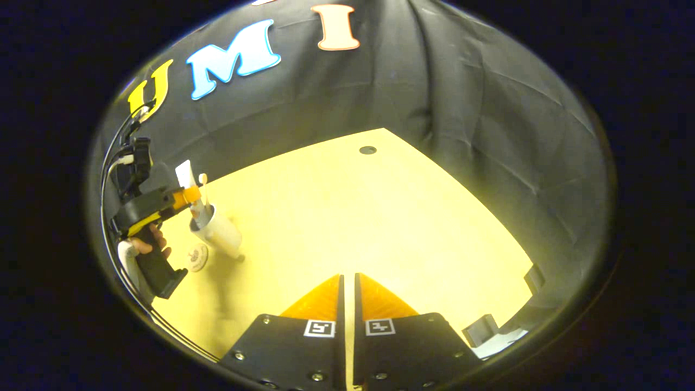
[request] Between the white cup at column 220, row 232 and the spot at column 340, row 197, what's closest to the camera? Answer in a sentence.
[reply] When the white cup at column 220, row 232 and the spot at column 340, row 197 are compared by distance to the camera, the closer is the white cup at column 220, row 232.
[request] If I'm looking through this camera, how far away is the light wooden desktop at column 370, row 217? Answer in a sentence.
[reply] The light wooden desktop at column 370, row 217 lies at roughly 33.7 cm from the camera.
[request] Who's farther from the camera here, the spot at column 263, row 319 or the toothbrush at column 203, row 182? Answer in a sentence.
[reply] Comparing the toothbrush at column 203, row 182 and the spot at column 263, row 319, the more distant object is the toothbrush at column 203, row 182.
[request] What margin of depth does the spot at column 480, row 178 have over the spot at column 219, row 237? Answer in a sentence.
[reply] Compared with the spot at column 219, row 237, the spot at column 480, row 178 is farther from the lens by 20.9 cm.
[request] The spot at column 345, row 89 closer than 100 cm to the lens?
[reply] yes
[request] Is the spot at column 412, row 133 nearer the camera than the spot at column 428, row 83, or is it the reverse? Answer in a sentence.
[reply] Looking at the spot at column 412, row 133 and the spot at column 428, row 83, the camera sits closer to the spot at column 428, row 83.
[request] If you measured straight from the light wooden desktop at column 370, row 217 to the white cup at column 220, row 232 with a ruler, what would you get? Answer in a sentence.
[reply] Measured point to point, the light wooden desktop at column 370, row 217 and the white cup at column 220, row 232 are 29.5 cm apart.
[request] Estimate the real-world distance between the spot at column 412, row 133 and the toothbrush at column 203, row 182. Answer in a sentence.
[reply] As the crow flies, the spot at column 412, row 133 to the toothbrush at column 203, row 182 is 70.8 cm.
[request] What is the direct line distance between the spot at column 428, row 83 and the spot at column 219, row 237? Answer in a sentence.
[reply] A straight line from the spot at column 428, row 83 to the spot at column 219, row 237 would be 79.7 cm long.
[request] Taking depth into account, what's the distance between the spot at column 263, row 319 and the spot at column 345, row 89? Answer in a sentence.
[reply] The 3D distance between the spot at column 263, row 319 and the spot at column 345, row 89 comes to 68.5 cm.
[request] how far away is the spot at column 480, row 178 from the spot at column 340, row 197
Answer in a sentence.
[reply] The Euclidean distance from the spot at column 340, row 197 to the spot at column 480, row 178 measures 47.7 cm.
